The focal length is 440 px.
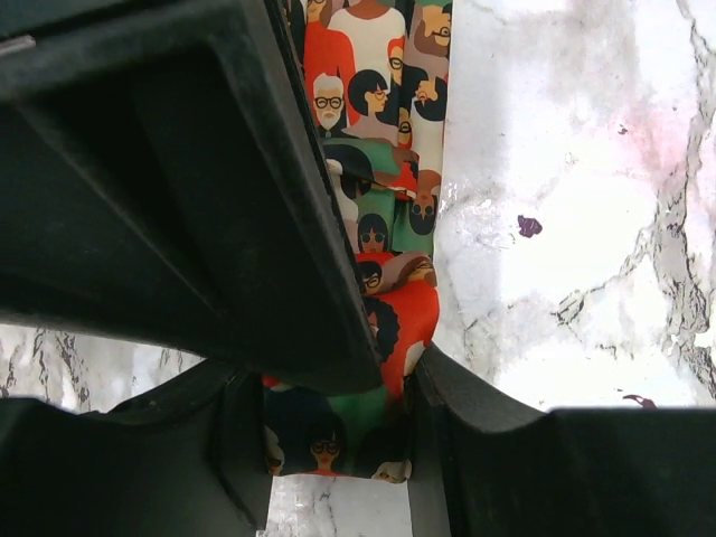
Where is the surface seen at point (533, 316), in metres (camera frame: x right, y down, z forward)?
(0.061, 0.015, 0.156)

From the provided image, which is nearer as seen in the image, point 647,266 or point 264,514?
point 264,514

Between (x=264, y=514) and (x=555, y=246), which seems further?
(x=555, y=246)

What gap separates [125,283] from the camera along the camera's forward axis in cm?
6.4

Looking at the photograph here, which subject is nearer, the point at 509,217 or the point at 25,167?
the point at 25,167

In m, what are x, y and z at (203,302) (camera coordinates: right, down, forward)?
(-0.025, 0.005, 0.069)

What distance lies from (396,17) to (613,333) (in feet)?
0.442

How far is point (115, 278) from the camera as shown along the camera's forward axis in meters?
0.063

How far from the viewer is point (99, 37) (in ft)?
0.138

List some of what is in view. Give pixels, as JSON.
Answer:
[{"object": "tie", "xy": [391, 167]}]

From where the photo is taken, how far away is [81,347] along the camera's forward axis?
15.1 cm

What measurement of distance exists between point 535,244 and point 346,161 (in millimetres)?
74

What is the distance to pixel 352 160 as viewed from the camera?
14.0cm

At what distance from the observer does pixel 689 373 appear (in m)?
0.157

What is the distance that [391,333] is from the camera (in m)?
0.109

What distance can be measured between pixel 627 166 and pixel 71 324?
175mm

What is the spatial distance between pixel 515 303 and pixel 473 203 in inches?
1.53

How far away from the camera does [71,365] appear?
0.151 m
